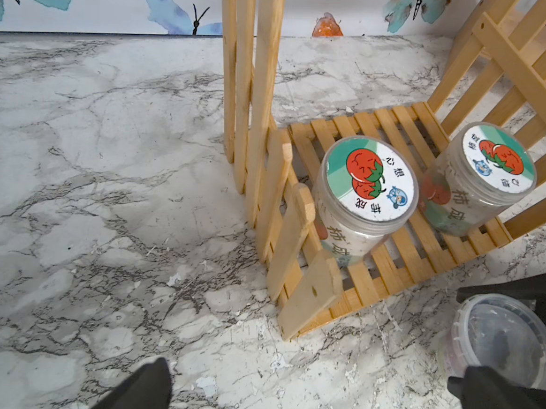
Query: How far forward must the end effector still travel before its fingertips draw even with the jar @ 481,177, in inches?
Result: 7.8 inches
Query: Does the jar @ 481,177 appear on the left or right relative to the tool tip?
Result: right
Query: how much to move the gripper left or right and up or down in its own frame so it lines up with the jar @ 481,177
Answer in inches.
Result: right 5.8 inches, down 0.8 inches
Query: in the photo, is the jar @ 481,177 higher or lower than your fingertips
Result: higher
